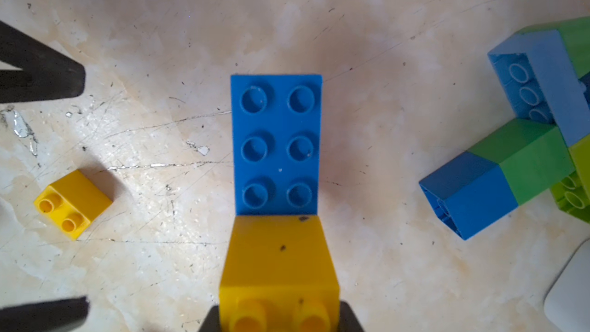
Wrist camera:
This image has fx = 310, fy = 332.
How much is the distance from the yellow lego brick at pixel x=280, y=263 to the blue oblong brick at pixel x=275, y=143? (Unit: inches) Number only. 1.5
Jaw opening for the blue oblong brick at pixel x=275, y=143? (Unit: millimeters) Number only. 31
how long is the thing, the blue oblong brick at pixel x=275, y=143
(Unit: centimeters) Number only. 4.7
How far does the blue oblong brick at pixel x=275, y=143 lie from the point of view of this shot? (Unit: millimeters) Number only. 110
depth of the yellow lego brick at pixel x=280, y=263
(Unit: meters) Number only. 0.088
